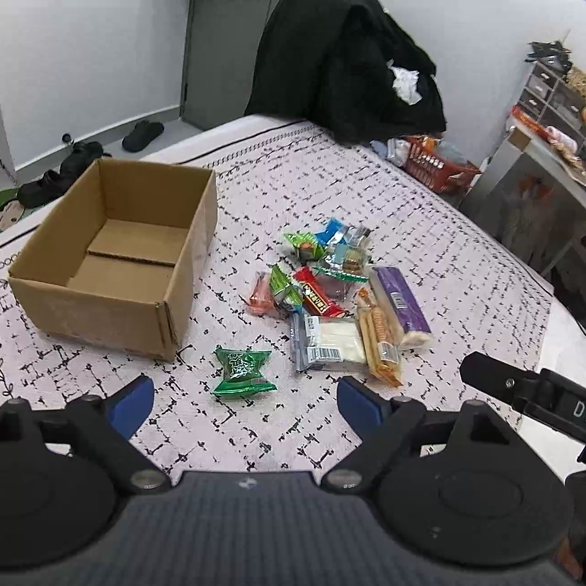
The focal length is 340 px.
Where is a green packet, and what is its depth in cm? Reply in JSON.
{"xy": [243, 379], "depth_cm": 27.6}
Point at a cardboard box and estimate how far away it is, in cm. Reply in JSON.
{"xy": [110, 267], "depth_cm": 36.6}
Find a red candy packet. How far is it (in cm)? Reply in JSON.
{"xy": [318, 304], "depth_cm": 35.0}
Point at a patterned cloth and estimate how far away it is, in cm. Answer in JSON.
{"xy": [286, 177], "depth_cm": 51.0}
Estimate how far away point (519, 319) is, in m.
0.401
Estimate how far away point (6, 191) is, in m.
1.051
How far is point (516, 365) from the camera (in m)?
0.352
